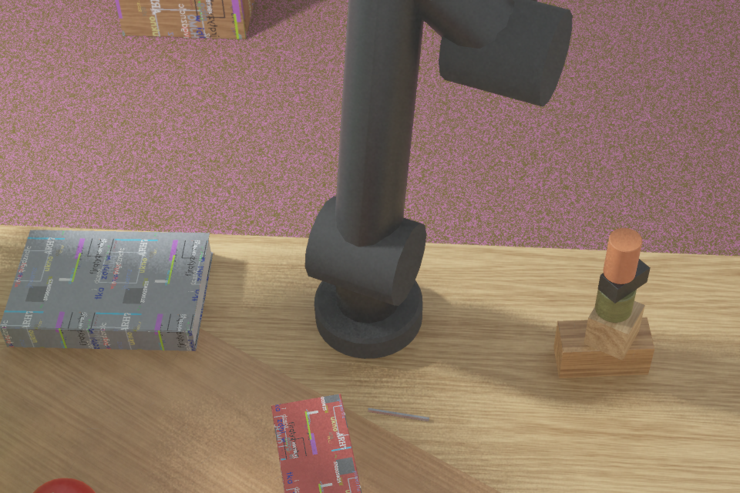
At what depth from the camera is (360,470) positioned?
1231 millimetres

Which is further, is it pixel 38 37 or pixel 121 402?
pixel 38 37

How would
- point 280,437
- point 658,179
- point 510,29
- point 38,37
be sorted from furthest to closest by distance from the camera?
1. point 38,37
2. point 658,179
3. point 510,29
4. point 280,437

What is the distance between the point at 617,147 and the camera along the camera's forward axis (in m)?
2.63

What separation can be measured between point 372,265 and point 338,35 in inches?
69.48

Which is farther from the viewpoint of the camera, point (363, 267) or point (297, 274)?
point (297, 274)

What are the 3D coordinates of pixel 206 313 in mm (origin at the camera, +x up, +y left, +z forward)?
(-77, 187, 1374)

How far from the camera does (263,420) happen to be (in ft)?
4.18

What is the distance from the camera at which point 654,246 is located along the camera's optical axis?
243.2 cm

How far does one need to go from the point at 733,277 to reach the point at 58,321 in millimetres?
768

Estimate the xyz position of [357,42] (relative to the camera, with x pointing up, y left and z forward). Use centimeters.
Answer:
(18.8, 1.2, 110.5)

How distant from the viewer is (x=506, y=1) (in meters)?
1.10

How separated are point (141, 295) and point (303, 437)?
0.41 m

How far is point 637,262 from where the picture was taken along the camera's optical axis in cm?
117.8

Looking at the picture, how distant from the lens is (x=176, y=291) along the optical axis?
1351 millimetres

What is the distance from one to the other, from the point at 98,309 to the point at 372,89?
43.0cm

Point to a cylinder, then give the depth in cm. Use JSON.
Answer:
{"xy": [622, 256], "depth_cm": 115.9}

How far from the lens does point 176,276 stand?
1.37m
